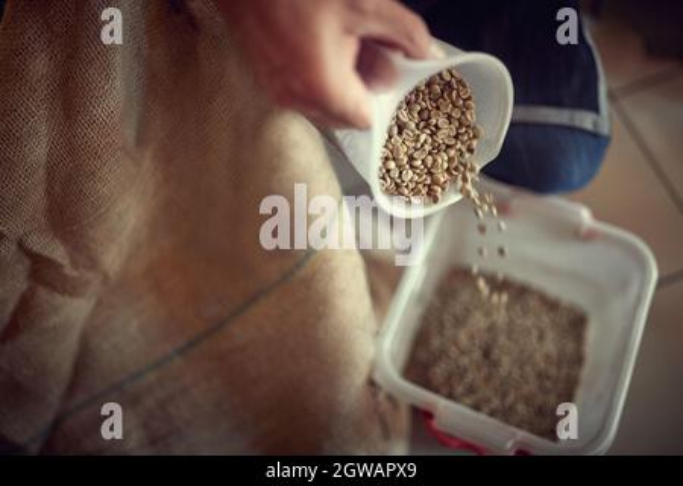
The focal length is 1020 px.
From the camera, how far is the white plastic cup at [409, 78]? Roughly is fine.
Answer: The camera is 596 mm from the white plastic cup at [409, 78].
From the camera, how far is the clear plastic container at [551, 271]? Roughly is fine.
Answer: The camera is 976 mm from the clear plastic container at [551, 271].
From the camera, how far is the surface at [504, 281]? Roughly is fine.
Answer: The camera is 989 mm from the surface at [504, 281].
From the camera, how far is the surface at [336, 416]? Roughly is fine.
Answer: The camera is 839 mm from the surface at [336, 416].
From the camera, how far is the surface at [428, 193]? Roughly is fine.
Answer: The camera is 670 mm from the surface at [428, 193].
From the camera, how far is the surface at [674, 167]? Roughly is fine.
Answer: The camera is 1069 mm from the surface at [674, 167].
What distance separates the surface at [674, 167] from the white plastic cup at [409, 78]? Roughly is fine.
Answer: approx 565 mm
